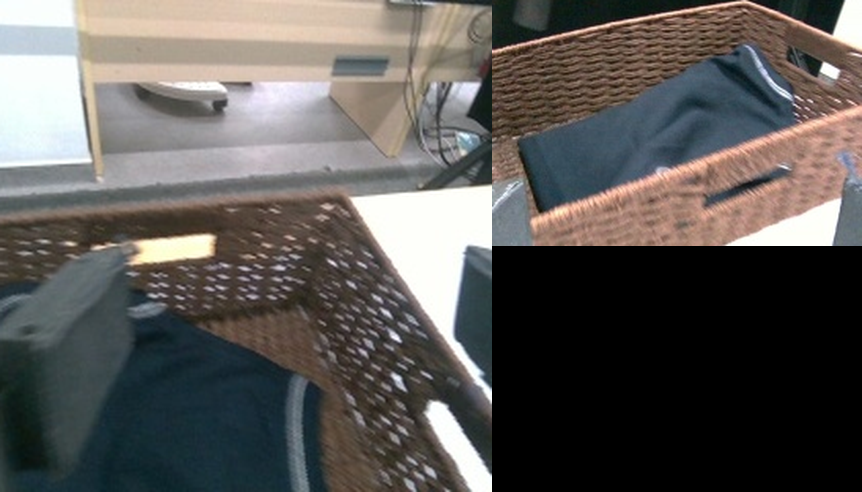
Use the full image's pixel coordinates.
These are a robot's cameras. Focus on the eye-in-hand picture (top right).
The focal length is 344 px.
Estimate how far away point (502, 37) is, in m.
1.091
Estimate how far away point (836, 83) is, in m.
0.361
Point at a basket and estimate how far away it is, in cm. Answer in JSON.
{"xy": [648, 216], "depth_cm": 22.0}
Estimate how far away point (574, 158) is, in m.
0.370
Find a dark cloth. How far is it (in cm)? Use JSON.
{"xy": [664, 130], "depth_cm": 38.8}
